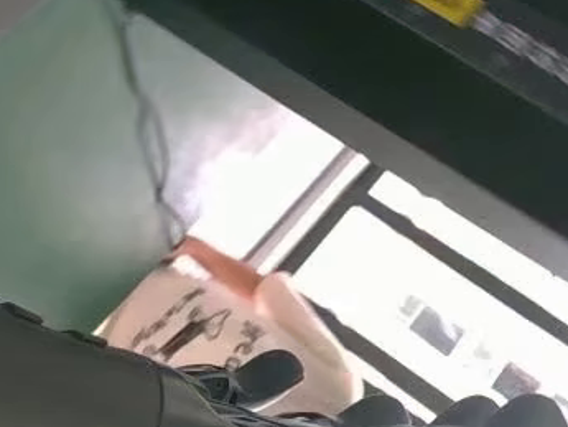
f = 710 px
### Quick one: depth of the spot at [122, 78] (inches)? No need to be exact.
Close to 23 in.

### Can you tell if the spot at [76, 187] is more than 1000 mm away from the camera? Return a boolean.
false

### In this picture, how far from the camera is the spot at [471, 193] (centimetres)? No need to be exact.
That's 32 cm.

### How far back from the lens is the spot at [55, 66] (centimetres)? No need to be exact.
52 cm or so.

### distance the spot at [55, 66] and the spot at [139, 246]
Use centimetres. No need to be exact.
Around 26 cm, point to point.

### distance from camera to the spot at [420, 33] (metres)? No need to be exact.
Close to 0.34 m.

